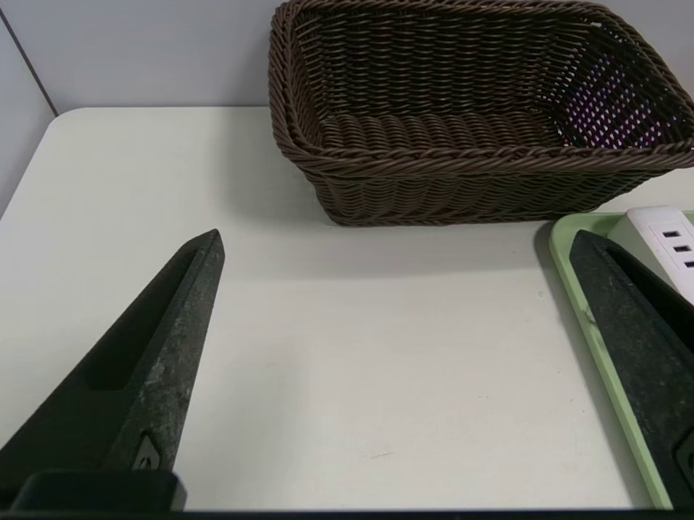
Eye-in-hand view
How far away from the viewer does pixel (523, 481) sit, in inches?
Roughly 10.4 inches from the viewpoint.
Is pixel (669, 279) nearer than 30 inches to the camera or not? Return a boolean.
true
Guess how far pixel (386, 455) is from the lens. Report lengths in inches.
Maybe 10.7 inches.
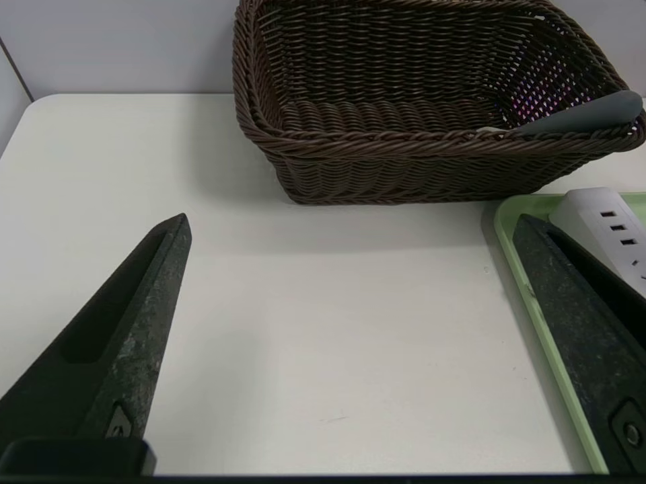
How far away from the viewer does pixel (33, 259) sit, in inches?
Roughly 12.7 inches from the viewpoint.
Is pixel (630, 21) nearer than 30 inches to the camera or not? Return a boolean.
true
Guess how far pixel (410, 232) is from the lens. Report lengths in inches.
Maybe 14.3 inches.
